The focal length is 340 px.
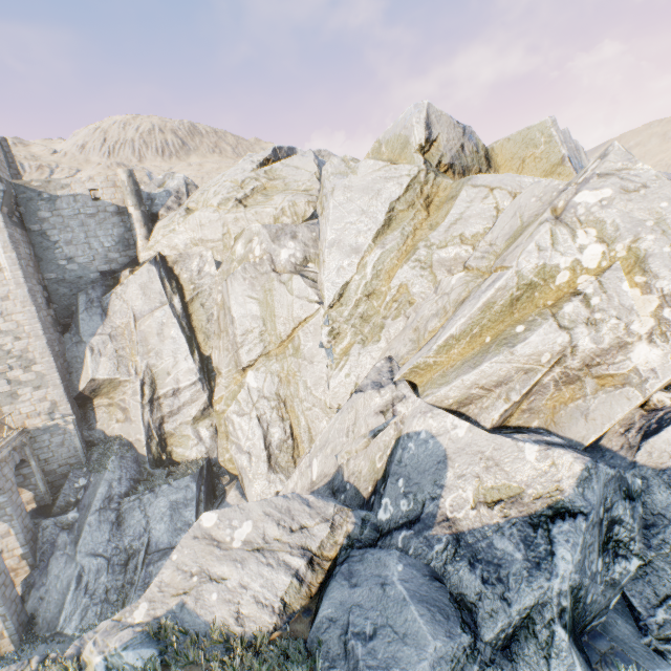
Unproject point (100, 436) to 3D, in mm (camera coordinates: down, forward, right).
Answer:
(6272, 20797, -14590)

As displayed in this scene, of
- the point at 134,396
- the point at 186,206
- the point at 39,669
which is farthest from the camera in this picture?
the point at 186,206

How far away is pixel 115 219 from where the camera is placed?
22.7 meters

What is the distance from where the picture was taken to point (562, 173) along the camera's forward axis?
15758 millimetres

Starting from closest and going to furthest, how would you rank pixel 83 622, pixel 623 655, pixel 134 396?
1. pixel 623 655
2. pixel 83 622
3. pixel 134 396

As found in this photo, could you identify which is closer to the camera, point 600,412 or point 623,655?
point 623,655

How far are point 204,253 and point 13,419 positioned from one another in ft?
46.3

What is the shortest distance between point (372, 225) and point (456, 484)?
37.5ft

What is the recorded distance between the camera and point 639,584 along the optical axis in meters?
5.14

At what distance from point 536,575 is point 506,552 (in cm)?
53

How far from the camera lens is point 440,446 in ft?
23.3

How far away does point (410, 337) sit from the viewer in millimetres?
11898

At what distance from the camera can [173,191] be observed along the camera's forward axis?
24.7 meters

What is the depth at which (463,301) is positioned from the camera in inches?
397

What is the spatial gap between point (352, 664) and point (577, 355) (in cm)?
662

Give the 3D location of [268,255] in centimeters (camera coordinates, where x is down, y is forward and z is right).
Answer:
(-420, 1758, -349)

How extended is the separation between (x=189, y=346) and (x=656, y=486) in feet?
67.2

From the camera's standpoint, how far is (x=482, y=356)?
309 inches

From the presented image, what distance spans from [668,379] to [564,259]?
3081mm

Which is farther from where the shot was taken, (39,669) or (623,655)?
(39,669)

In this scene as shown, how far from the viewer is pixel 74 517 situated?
59.8 feet

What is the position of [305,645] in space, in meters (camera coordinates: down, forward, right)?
(5.01, 5.42, -0.48)

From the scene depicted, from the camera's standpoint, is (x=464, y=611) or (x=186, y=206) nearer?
(x=464, y=611)
